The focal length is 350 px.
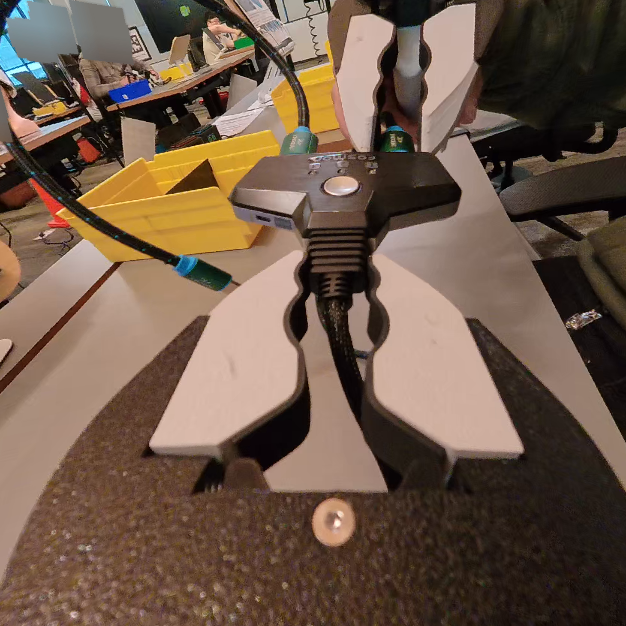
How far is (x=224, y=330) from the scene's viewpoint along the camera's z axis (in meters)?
0.091

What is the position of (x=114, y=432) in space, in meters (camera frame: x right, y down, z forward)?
(-0.037, 0.022, 0.069)

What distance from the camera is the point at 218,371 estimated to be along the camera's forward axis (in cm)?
8.0

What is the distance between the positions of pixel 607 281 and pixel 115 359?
0.501m

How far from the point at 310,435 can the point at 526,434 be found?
0.726ft

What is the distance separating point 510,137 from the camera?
3.352ft

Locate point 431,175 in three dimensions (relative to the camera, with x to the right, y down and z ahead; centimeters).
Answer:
(5.1, -6.0, 14.0)

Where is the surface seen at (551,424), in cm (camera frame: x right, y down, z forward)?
(4.6, 2.1, 6.6)

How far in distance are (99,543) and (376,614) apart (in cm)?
4.0

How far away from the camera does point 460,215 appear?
0.412 meters

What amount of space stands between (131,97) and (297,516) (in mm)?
3915

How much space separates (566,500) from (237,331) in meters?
0.074

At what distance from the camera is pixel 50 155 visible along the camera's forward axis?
1.843m

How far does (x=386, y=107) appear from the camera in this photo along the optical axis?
22.5 centimetres

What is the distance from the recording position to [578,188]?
39.7 cm

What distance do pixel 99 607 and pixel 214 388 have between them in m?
0.036

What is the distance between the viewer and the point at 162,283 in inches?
19.82

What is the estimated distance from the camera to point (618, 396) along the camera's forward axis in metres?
0.245
